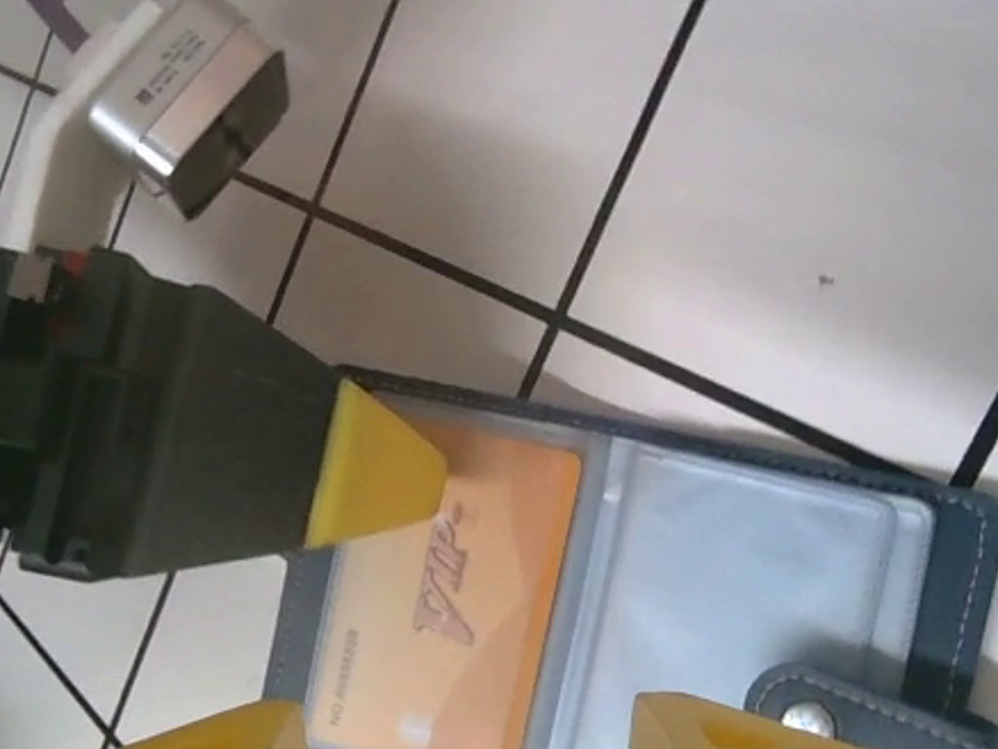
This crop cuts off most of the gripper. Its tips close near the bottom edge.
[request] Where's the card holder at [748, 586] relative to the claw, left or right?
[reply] Right
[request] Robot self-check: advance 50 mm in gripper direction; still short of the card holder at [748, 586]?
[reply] Yes
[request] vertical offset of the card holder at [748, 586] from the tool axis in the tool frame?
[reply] Down 44 mm
